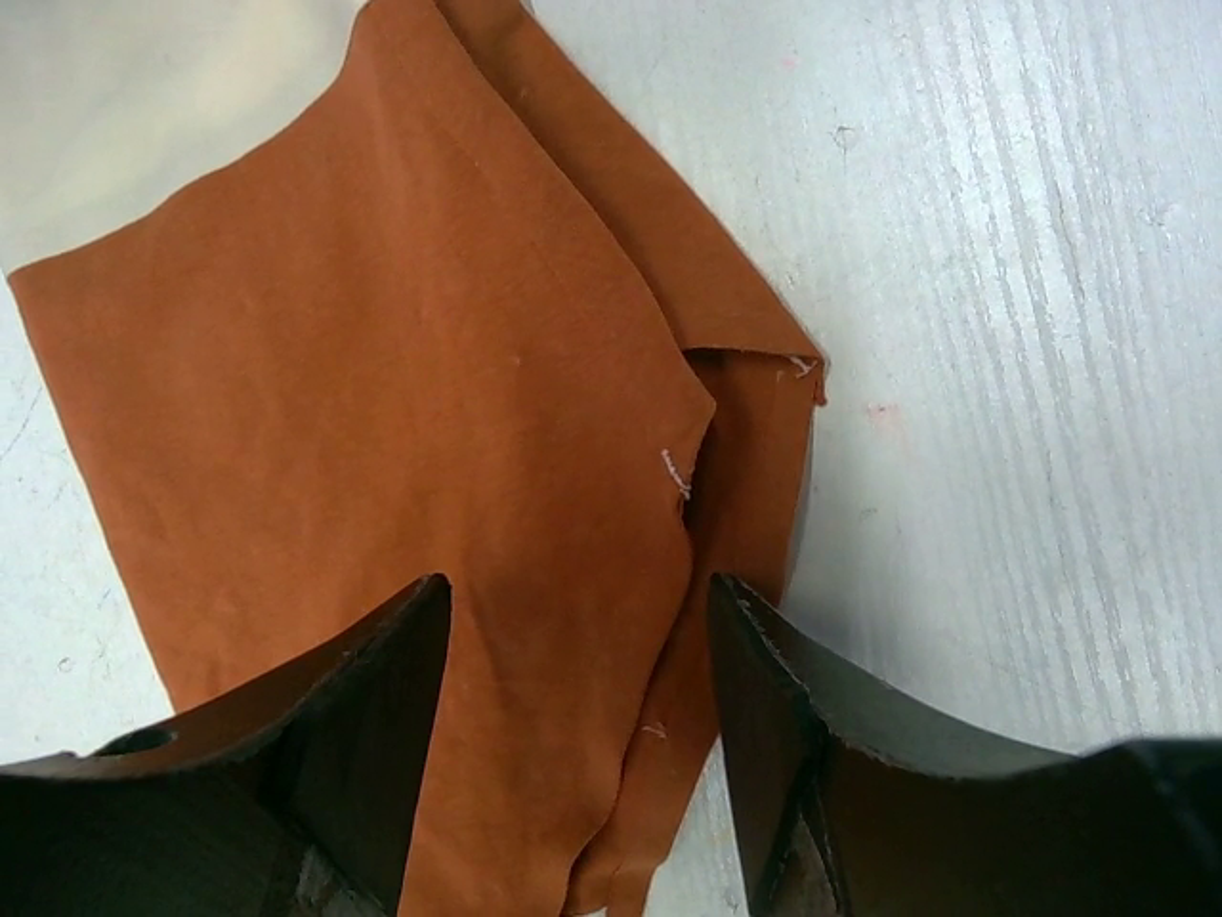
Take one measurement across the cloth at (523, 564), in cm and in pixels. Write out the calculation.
Real size ≈ 17.6 cm
Edges: (221, 168), (692, 784)
Size in the image = √((692 - 221)² + (784 - 168)²) = 775 px
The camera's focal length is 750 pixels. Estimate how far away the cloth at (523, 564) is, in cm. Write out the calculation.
Distance = focal length · real size / size in the image = 750 · 17.6 / 775 = 17.0 cm
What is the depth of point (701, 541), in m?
0.15
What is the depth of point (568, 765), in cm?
16.0
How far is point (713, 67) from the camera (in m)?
0.14
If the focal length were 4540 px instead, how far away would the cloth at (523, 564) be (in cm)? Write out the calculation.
Distance = focal length · real size / size in the image = 4540 · 17.6 / 775 = 103.1 cm
